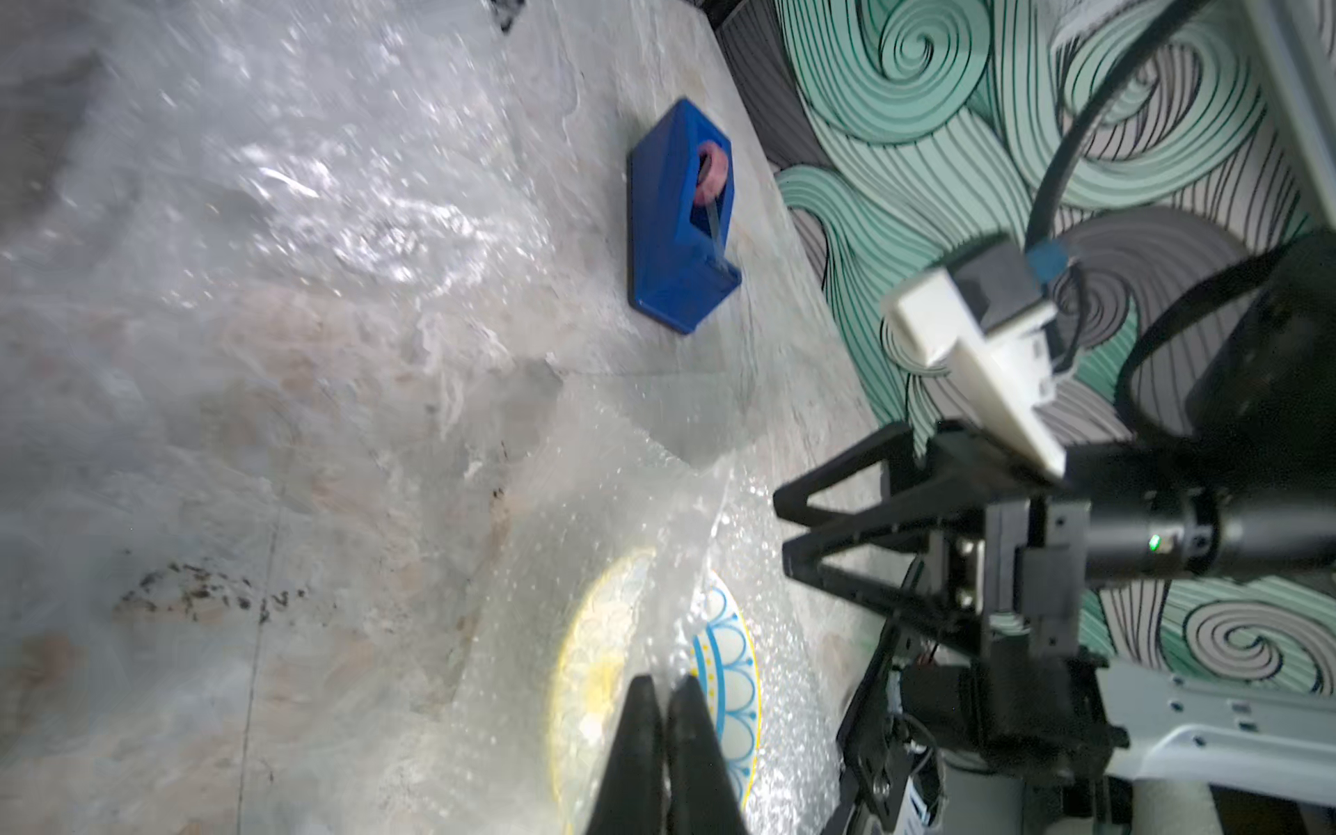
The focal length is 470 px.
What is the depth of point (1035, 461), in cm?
18.9
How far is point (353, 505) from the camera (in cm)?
19.3
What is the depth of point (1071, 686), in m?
0.329
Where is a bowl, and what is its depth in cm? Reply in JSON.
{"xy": [725, 687], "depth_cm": 24.2}
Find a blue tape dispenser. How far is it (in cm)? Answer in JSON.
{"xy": [680, 231], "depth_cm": 32.8}
